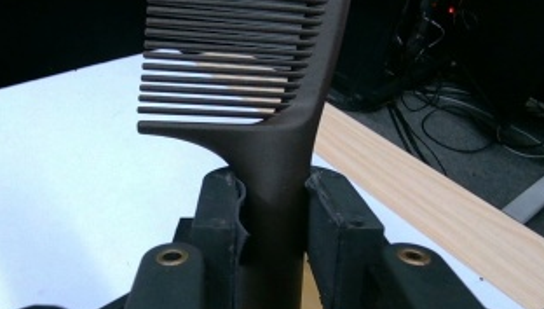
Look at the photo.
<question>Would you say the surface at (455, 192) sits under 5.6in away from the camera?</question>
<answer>no</answer>
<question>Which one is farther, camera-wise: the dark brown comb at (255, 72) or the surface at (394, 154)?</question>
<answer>the surface at (394, 154)</answer>
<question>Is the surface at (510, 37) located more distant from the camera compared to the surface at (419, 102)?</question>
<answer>no</answer>
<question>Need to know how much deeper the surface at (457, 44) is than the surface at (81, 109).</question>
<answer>53.6in</answer>
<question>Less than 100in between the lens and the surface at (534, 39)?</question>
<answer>yes</answer>
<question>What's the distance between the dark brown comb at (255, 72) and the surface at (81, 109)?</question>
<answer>12.4in</answer>
